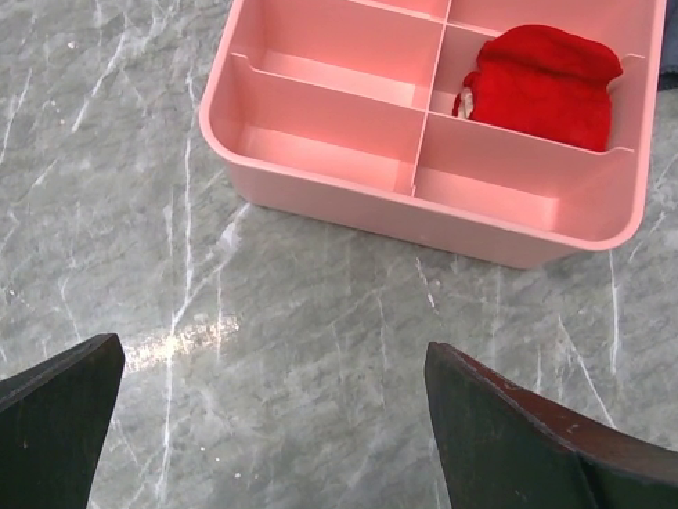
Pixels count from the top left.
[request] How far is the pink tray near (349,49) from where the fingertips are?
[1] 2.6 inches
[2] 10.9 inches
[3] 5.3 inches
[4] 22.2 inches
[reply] [2]
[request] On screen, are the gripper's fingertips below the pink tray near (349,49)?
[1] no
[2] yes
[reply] [2]
